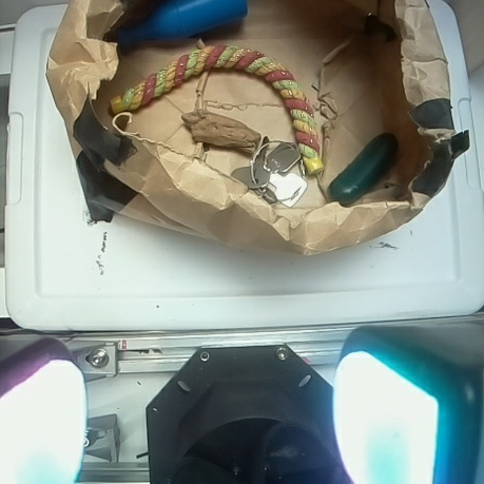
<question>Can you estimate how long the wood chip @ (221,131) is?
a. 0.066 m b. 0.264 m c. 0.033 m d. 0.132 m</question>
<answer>a</answer>
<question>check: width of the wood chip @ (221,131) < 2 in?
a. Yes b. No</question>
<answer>a</answer>
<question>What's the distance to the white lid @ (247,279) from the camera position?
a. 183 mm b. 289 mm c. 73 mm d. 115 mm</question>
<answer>b</answer>
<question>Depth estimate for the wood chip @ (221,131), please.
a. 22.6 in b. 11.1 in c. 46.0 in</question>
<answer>b</answer>
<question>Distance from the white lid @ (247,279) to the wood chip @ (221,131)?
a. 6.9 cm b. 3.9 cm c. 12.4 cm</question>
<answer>c</answer>
